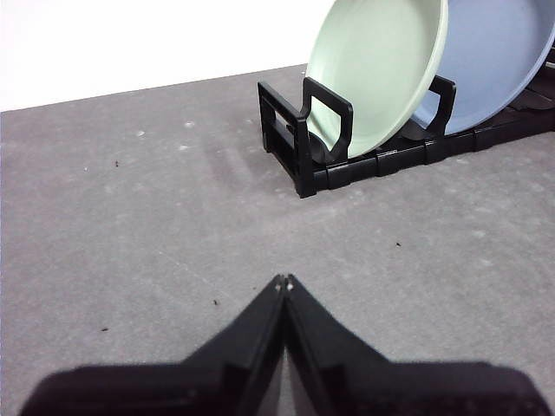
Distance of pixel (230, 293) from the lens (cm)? about 28 cm
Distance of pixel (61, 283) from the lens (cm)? about 30 cm
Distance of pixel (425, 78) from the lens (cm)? about 32 cm
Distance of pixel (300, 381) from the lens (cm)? about 9 cm
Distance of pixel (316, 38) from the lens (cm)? about 45 cm
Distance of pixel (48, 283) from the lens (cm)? about 30 cm
